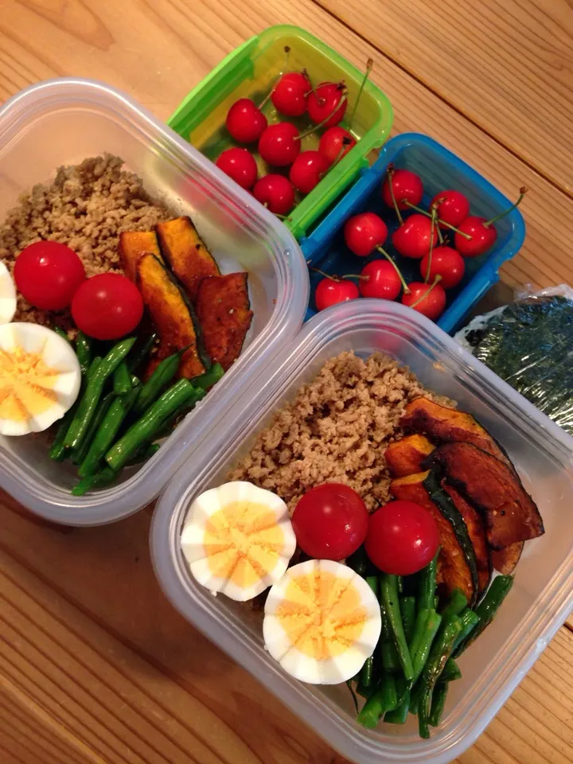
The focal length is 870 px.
I'm wondering how far the pile of cherries at 413,246 is from the green bean at 435,669.
A) 18.4 cm
B) 10.6 cm
C) 31.7 cm
A
Is the distance from the camera to the plastic bento box at 260,81 greater than the distance to the green bean at 435,669?
A) Yes
B) No
A
Depth-wise, the blue plastic container at 434,182 or the halved boiled egg at 321,621: which comes first?
A) the blue plastic container
B) the halved boiled egg
B
For this image, is the pile of cherries at 413,246 less than 20 cm away from the camera?
A) No
B) Yes
A
Is the red cherry tomato at 402,538 out past 19 cm from the camera?
A) No
B) Yes
B
For this image, determine the depth of the point at 33,369.
A) 68.3 cm
B) 33.5 cm
C) 16.5 cm
B
how far the point at 357,449 from the blue plastic container at 434,182
A) 7.9 cm
B) 14.0 cm
B
is the point at 28,587 closer than 30 cm to the camera
A) Yes
B) No
B
